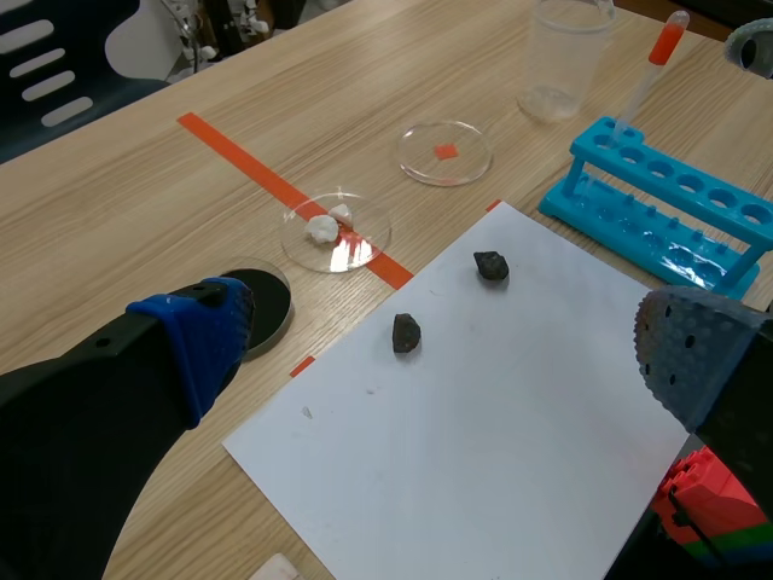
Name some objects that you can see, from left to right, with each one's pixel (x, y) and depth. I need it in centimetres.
dark plastic chair: [82, 28]; 90.0 cm
round black disc: [272, 297]; 35.4 cm
white rock: [321, 230]; 38.7 cm
white eraser: [342, 213]; 39.9 cm
clear glass dish: [356, 247]; 39.2 cm
black rock: [407, 334]; 32.8 cm
red plastic block: [448, 151]; 46.2 cm
black rock: [492, 266]; 35.9 cm
white paper sheet: [494, 417]; 30.8 cm
clear plastic cup: [568, 39]; 42.0 cm
blue test tube rack: [676, 254]; 36.9 cm
red plastic block: [708, 491]; 24.8 cm

